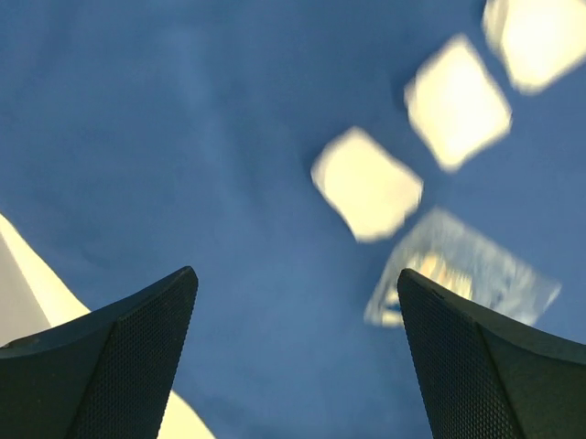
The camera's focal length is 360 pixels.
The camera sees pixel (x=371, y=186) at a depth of 10 in.
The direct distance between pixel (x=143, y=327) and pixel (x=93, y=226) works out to 9 in.
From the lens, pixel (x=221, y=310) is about 12 in away.
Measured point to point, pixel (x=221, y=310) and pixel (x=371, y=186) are 7 in apart.
